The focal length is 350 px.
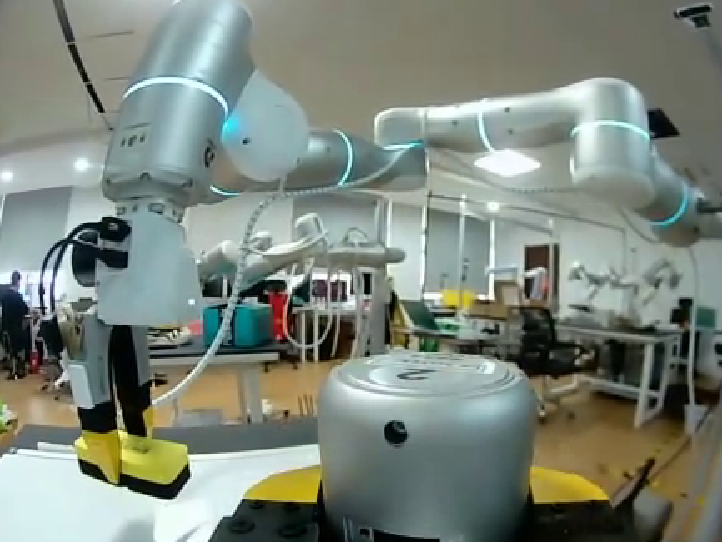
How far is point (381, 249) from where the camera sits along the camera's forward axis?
1.934 metres

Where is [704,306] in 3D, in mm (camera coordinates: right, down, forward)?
(3924, 250, 2633)

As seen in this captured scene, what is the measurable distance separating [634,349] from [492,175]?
277.2 cm

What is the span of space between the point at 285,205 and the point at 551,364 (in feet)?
13.116

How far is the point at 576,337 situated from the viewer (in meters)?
2.977

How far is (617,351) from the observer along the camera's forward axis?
2.670 meters

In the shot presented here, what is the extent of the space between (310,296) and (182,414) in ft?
9.772

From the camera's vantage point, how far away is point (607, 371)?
108.64 inches

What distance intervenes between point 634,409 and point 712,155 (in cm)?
275.8

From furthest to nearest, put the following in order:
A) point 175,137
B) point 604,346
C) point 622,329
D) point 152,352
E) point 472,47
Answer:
point 604,346 > point 622,329 > point 472,47 > point 152,352 > point 175,137

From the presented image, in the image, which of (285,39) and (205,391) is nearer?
(285,39)

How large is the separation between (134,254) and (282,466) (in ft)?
1.000

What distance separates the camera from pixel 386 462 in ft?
0.202

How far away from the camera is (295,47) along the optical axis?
2.135 metres

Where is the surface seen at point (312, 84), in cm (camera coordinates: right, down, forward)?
(-46.4, -155.0, 263.6)

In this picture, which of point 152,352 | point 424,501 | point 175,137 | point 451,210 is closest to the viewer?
point 424,501

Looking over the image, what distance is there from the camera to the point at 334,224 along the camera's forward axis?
202.19 inches

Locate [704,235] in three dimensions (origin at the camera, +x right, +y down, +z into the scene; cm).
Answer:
(72.4, -11.3, 49.1)

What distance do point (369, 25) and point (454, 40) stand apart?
0.559 metres

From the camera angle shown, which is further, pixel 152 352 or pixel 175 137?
pixel 152 352

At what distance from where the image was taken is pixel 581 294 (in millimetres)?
3156

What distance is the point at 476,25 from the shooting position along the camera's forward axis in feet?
5.704

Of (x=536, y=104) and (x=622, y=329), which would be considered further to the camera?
(x=622, y=329)
